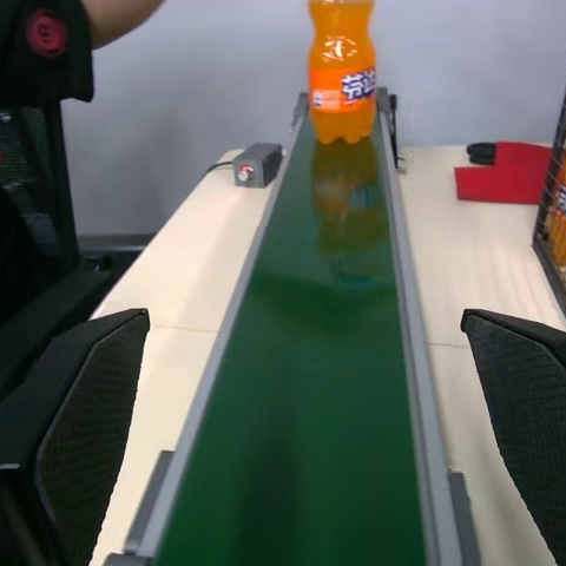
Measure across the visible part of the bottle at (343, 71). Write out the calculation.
Real span ≈ 6.1 cm
Edges: (308, 71), (375, 71)
Span in the image = 375 - 308 = 67 px
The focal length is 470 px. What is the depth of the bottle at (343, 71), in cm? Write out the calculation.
Distance from the camera = focal length · real span / span in the image = 470 · 6.1 / 67 = 42.8 cm
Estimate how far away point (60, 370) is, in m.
0.07
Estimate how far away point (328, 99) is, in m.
0.43
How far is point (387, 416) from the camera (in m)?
0.17
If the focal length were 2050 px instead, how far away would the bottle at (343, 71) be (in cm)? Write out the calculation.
Distance from the camera = focal length · real span / span in the image = 2050 · 6.1 / 67 = 186.6 cm
